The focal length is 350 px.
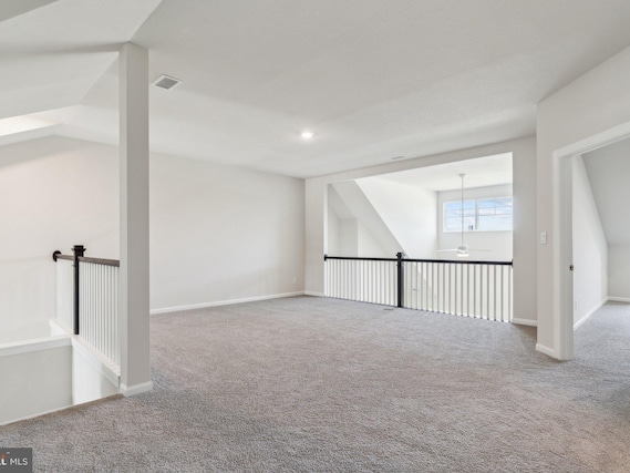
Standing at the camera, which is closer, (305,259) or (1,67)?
(1,67)

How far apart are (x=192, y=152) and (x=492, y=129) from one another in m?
4.26

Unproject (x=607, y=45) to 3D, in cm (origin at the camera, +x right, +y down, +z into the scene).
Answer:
(215, -140, 263)

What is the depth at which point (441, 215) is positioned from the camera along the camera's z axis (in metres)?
9.68

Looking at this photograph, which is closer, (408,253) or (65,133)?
(65,133)

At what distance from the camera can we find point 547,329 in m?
3.57

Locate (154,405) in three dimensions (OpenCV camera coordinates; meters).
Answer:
(-1.10, 1.16, 2.40)

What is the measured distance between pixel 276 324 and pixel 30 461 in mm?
3205

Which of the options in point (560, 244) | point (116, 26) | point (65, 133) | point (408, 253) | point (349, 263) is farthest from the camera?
point (408, 253)

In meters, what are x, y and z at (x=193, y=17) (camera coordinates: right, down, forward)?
(-0.77, -1.39, 2.23)

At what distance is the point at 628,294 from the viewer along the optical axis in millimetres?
6454

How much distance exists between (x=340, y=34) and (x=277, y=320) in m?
3.74

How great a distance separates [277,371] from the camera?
3.06 metres

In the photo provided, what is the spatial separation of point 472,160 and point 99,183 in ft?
18.6

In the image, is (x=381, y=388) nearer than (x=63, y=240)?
Yes

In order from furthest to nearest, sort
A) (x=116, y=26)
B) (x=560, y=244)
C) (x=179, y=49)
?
1. (x=560, y=244)
2. (x=179, y=49)
3. (x=116, y=26)

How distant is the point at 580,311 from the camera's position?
16.1 ft

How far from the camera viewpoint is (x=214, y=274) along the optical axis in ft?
20.1

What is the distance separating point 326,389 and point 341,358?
744mm

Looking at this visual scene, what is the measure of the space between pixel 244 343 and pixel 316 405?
1.67 m

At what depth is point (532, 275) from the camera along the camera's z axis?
4785 mm

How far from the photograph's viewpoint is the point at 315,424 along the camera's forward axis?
7.09 ft

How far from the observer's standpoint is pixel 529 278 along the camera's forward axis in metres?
4.80
